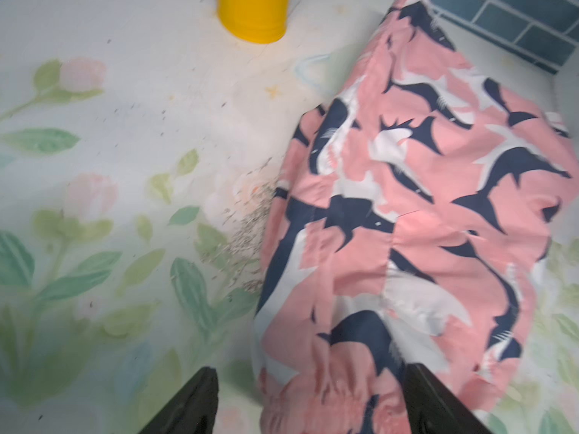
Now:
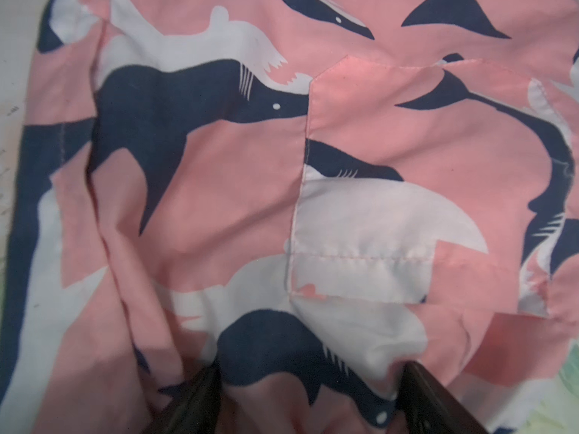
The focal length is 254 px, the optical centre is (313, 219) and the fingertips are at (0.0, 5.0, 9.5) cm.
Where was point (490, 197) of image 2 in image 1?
[477, 306]
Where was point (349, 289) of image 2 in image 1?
[407, 320]
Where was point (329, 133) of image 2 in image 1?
[402, 248]
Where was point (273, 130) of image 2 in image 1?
[375, 236]
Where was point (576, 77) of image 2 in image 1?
[535, 270]
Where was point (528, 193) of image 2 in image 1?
[494, 313]
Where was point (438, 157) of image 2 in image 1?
[456, 281]
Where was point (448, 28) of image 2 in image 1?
[475, 215]
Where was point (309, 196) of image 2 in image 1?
[392, 276]
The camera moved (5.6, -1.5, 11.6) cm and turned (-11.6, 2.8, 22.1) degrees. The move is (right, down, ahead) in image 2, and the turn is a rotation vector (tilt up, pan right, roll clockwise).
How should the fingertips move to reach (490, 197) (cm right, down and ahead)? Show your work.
In image 1: (477, 306)
Lens distortion: small, but non-square pixels can throw off triangulation
Depth ≈ 9.7 cm
Right of the camera = (x - centre x) * depth / focal length = (490 - 313) * 9.7 / 254 = 6.8 cm
Down from the camera = (y - centre y) * depth / focal length = (197 - 219) * 9.7 / 254 = -0.8 cm
Offset = (right, down, depth) - fingertips = (6.8, -0.8, 9.7) - (0.0, 5.0, 9.5) = (6.8, -5.8, 0.2) cm
Would closing now pinch that exact spot? no
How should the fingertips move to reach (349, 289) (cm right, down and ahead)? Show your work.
In image 1: (407, 320)
Lens distortion: small, but non-square pixels can throw off triangulation
Depth ≈ 8.9 cm
Right of the camera ≈ 1.3 cm
Down from the camera ≈ 2.3 cm
Offset = (right, down, depth) - fingertips = (1.3, 2.3, 8.9) - (0.0, 5.0, 9.5) = (1.3, -2.7, -0.6) cm
Would closing now pinch that exact spot? no
